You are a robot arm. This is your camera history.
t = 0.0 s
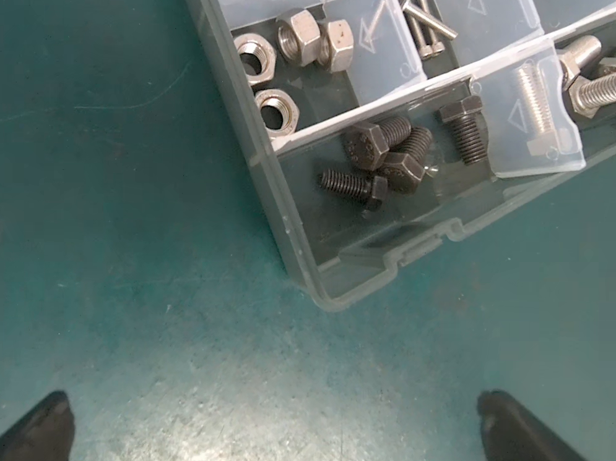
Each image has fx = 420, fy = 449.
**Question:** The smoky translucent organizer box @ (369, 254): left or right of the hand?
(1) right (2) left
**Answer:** (1) right

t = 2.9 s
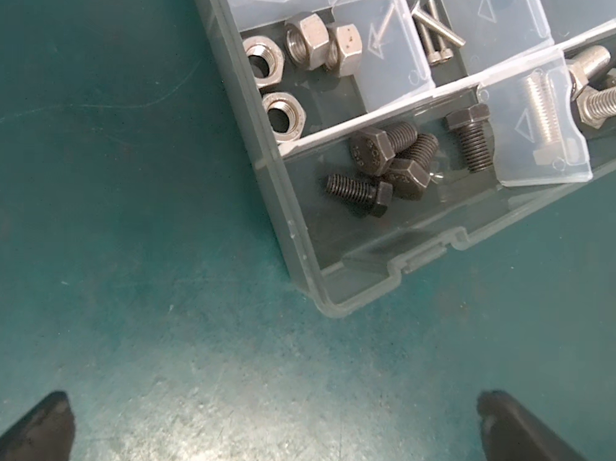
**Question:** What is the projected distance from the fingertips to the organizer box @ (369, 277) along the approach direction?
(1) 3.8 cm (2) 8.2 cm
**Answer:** (2) 8.2 cm

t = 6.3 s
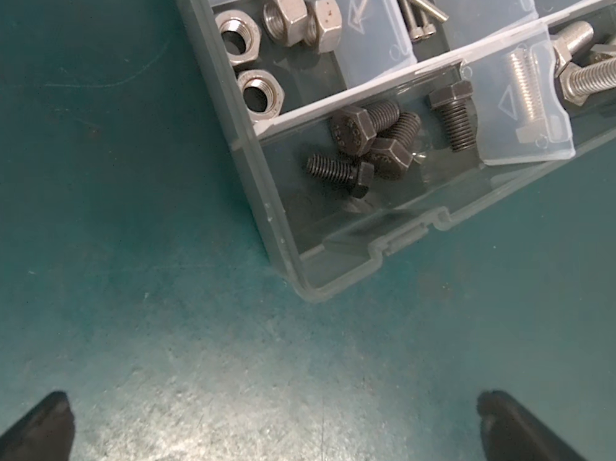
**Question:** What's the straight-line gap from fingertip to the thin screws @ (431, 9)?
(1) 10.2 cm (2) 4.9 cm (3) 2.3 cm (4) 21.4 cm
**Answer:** (4) 21.4 cm

